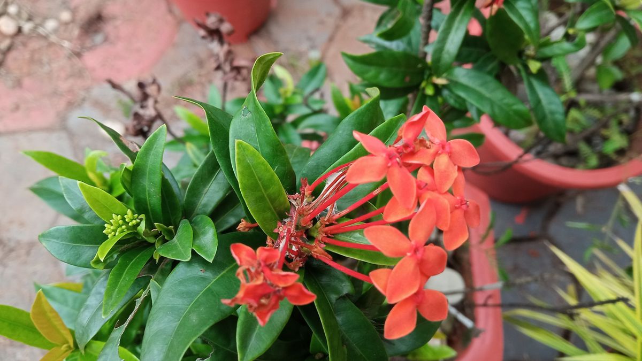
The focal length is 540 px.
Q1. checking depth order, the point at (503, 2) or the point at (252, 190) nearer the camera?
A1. The point at (252, 190).

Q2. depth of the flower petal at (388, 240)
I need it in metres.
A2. 0.245 m.

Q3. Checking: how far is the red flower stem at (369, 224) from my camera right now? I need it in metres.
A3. 0.277 m.

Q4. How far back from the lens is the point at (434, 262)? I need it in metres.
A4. 0.250 m.

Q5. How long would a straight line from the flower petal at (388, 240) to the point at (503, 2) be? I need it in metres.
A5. 0.242 m.

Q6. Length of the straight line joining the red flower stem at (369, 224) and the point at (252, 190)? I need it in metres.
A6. 0.063 m.

